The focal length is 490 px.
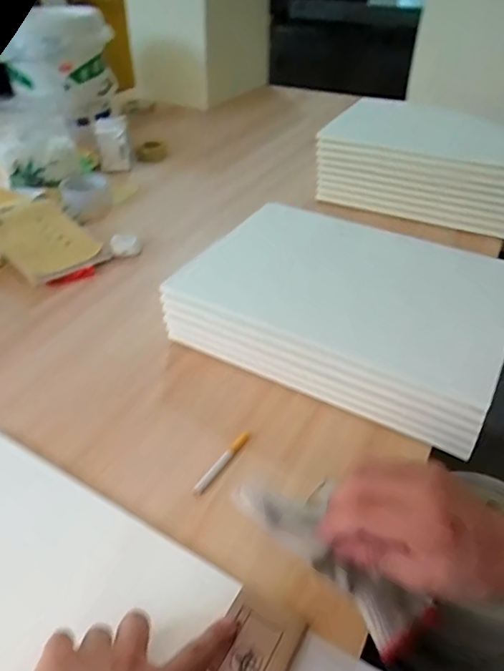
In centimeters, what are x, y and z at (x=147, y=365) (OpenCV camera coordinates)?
(-12.7, 3.7, 59.1)

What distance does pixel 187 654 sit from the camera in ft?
1.033

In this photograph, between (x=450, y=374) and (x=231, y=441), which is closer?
(x=231, y=441)

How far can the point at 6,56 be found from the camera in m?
1.077

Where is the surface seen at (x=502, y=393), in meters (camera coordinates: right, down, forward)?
(0.851, 0.198, 1.654)

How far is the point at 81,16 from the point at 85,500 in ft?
3.618

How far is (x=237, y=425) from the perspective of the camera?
0.524 meters

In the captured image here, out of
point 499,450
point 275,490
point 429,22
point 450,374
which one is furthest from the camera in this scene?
point 499,450

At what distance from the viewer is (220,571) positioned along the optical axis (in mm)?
400

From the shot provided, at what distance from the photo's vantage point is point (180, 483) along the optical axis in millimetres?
480

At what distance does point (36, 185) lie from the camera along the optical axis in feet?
3.117

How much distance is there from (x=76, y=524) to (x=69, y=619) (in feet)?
0.246

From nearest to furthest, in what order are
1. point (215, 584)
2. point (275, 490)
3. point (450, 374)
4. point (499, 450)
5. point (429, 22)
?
point (215, 584)
point (275, 490)
point (450, 374)
point (429, 22)
point (499, 450)

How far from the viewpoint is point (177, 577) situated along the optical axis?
1.320 feet

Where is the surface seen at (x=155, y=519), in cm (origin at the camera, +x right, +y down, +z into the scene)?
(-9.0, 17.2, 45.4)

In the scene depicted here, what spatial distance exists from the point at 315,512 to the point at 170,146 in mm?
1301

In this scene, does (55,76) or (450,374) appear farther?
(55,76)

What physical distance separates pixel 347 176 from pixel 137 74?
1011mm

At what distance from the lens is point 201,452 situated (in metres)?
0.500

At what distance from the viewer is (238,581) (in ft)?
1.297

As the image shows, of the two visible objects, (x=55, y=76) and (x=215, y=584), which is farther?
(x=55, y=76)

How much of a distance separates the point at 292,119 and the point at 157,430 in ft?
4.075

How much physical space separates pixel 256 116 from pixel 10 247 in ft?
3.186
